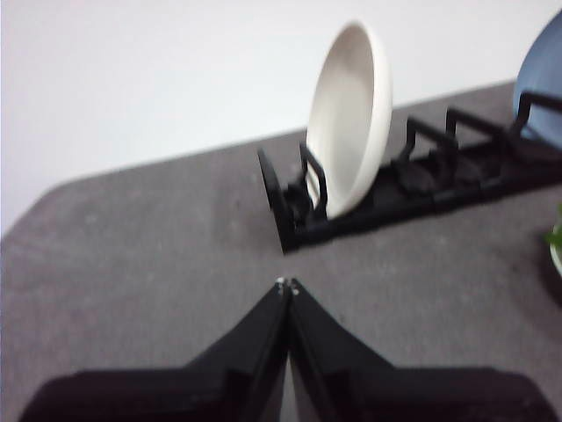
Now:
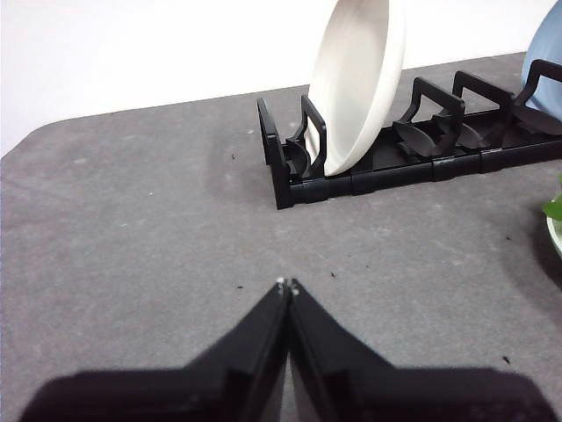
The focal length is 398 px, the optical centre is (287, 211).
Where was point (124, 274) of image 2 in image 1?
[136, 331]
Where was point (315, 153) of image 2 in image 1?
[317, 196]
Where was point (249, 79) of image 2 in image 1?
[250, 128]
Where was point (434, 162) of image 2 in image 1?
[434, 197]
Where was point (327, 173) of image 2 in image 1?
[329, 216]
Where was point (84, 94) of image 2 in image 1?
[94, 154]
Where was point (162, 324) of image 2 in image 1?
hidden
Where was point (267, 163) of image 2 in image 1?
[271, 208]
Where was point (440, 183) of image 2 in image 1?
[442, 216]
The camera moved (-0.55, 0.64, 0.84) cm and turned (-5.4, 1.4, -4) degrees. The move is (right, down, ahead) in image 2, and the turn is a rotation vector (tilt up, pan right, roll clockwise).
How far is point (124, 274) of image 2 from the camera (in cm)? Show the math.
Match in image 1: (136, 331)
Lens distortion: small
Without the rotation = (136, 331) rotated by (5.4, -1.4, 4) degrees = (122, 281)
Parallax in y = 281 − 274 = 7 px, too small to triangulate
Estimated depth ≈ 33.6 cm
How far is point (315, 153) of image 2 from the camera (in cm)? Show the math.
Match in image 1: (317, 196)
Lens distortion: small
Without the rotation = (317, 196) rotated by (5.4, -1.4, 4) degrees = (310, 160)
Parallax in y = 160 − 153 = 7 px, too small to triangulate
Estimated depth ≈ 43.4 cm
